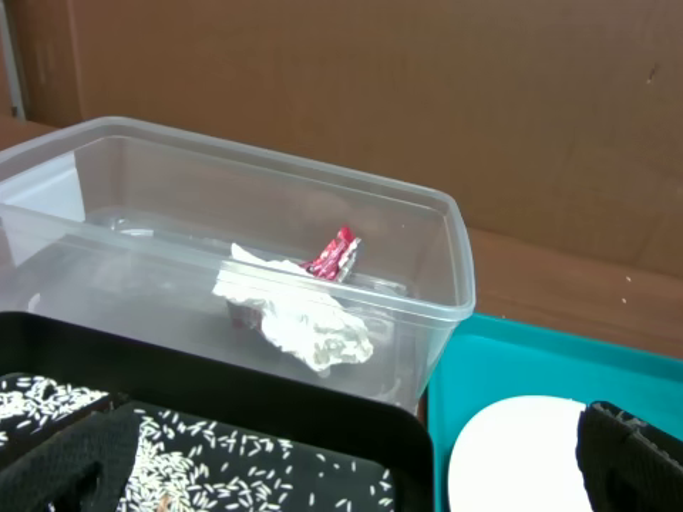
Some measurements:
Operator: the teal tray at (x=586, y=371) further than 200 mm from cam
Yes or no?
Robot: yes
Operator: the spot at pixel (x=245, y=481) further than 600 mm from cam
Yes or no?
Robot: no
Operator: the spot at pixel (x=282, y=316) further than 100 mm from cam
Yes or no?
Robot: yes
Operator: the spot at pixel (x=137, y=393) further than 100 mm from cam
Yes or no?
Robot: yes
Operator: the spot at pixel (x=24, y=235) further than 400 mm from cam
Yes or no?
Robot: no
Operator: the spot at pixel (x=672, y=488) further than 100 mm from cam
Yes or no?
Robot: no
